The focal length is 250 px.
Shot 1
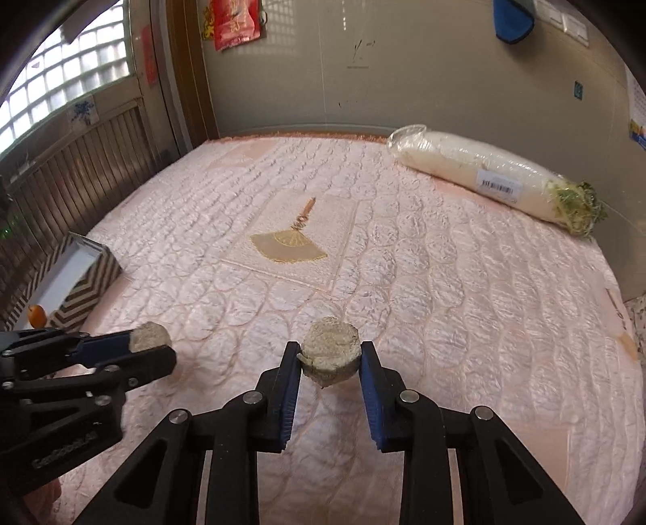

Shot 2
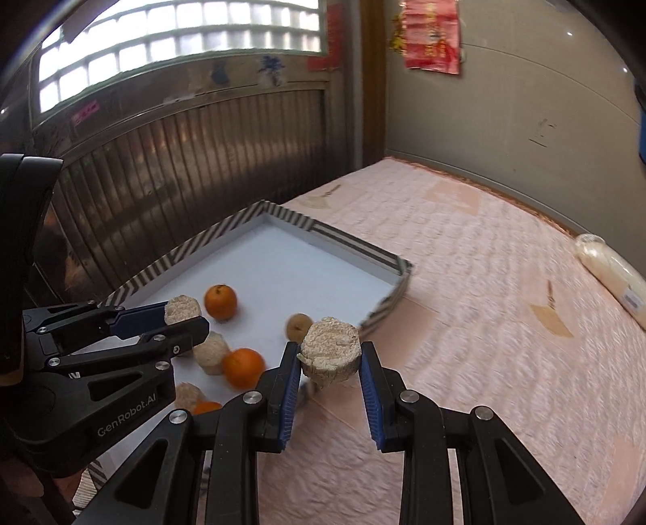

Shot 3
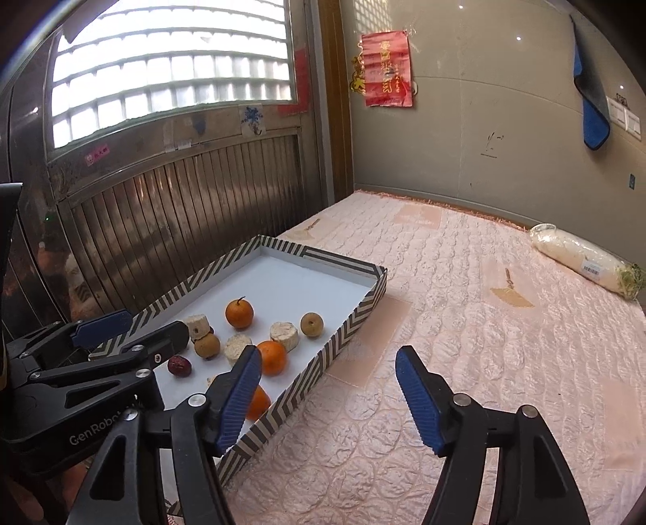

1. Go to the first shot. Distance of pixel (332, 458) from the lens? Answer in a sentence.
The estimated depth of pixel (332, 458) from the camera is 10.7 centimetres.
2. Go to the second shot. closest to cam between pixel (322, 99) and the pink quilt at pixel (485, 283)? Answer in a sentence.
Pixel (322, 99) and the pink quilt at pixel (485, 283) differ in depth, and the closer of them is the pink quilt at pixel (485, 283).
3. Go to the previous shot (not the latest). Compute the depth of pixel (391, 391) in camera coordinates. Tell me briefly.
Pixel (391, 391) sits 8.2 centimetres from the camera.
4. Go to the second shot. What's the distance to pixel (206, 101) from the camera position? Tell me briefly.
Pixel (206, 101) has a depth from the camera of 30.3 centimetres.
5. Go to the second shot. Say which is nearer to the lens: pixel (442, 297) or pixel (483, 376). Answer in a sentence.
In the comparison between pixel (442, 297) and pixel (483, 376), the closer to the camera is pixel (483, 376).
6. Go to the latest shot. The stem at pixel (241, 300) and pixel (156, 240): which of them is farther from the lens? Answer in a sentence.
In terms of distance to the camera, between the stem at pixel (241, 300) and pixel (156, 240) the larger belongs to pixel (156, 240).
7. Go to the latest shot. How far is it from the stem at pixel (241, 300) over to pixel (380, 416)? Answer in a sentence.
Between the stem at pixel (241, 300) and pixel (380, 416), the distance is 18.7 centimetres.
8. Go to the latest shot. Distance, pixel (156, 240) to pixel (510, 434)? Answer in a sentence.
A straight line from pixel (156, 240) to pixel (510, 434) would be 52.1 centimetres long.
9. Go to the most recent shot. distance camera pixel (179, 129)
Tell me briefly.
The camera sees pixel (179, 129) at a depth of 33.6 centimetres.
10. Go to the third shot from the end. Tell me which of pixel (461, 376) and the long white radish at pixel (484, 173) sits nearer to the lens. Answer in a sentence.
Comparing how far pixel (461, 376) and the long white radish at pixel (484, 173) are from the camera, the nearer is pixel (461, 376).
